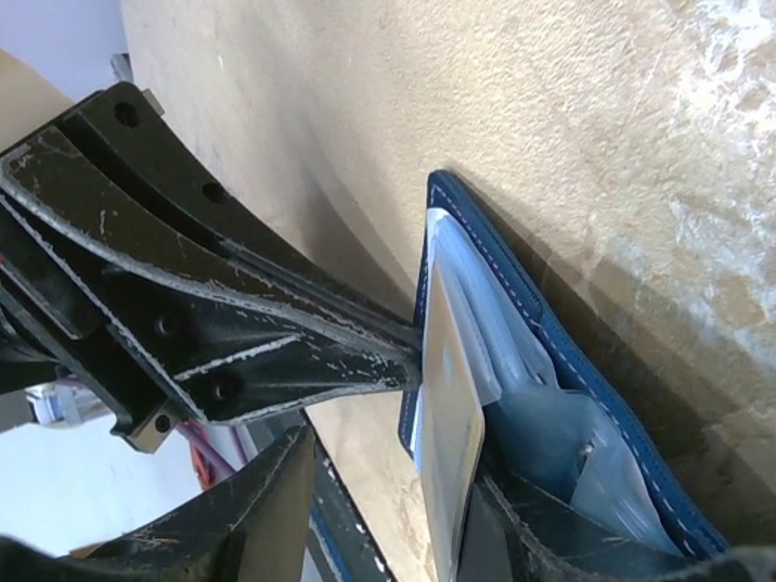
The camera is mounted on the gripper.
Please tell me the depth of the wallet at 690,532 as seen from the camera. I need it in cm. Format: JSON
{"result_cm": 9.2}

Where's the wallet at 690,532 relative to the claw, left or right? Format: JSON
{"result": "right"}

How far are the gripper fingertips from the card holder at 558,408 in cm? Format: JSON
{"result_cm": 5.1}

